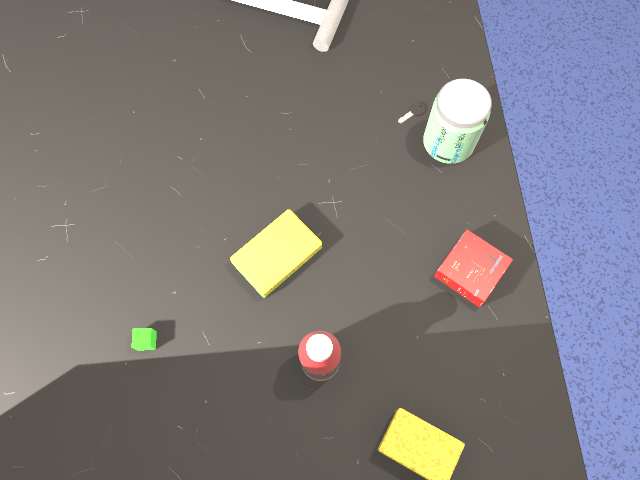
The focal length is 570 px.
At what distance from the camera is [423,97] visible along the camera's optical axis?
89.2cm

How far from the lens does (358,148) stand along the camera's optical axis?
863 millimetres

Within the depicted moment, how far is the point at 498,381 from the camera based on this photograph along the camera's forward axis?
742 mm

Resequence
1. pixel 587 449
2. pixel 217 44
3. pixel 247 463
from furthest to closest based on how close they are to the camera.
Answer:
pixel 587 449, pixel 217 44, pixel 247 463

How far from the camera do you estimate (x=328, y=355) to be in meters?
0.65

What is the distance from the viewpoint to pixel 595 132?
67.45 inches

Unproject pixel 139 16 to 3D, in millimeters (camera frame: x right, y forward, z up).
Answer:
(-302, 954, 373)

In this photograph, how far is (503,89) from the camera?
5.807ft

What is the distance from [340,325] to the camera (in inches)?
30.31

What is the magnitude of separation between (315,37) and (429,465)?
0.65m

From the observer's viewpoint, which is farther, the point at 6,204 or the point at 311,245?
the point at 6,204

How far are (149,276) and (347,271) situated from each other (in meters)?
0.28

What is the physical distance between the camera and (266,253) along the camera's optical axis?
780mm

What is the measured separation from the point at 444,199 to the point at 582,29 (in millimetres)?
1362

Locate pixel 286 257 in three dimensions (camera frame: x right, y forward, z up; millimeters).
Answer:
(-46, 778, -24)

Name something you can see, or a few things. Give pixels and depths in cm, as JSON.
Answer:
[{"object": "key", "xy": [413, 111], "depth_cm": 88.0}, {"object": "block", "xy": [144, 339], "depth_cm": 74.2}]

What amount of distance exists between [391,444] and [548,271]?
3.431ft

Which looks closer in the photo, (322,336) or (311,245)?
(322,336)
